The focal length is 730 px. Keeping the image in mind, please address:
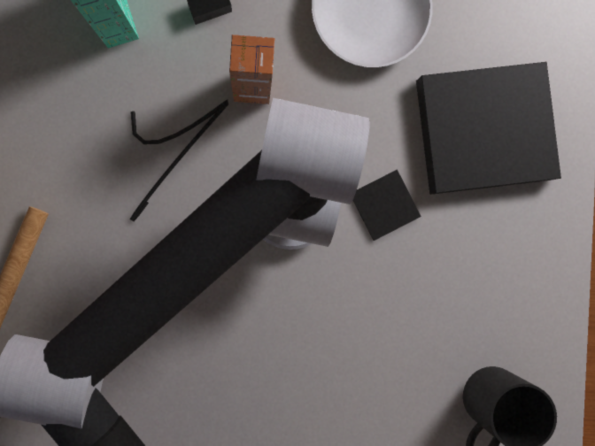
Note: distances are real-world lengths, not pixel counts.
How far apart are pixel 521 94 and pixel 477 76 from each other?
6.0 centimetres

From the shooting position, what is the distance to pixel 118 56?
918 mm

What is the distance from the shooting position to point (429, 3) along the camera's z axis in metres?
0.910

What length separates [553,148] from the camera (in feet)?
3.001

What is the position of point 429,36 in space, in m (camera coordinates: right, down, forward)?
(0.170, -0.239, 0.942)

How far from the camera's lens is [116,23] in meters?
0.838

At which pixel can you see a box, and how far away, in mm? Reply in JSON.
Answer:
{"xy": [488, 127], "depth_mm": 910}

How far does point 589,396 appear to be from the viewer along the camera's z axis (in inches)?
65.34

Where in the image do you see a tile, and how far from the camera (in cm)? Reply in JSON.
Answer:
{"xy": [385, 204], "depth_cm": 92.7}

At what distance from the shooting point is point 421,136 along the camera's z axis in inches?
36.97

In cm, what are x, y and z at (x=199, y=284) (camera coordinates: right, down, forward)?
(-9.2, 5.8, 68.6)

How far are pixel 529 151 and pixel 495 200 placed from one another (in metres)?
0.075

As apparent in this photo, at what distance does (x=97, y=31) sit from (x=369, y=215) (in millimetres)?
394

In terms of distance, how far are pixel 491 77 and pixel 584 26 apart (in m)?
0.157

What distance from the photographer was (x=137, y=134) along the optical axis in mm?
913

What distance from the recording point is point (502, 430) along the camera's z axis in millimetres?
906
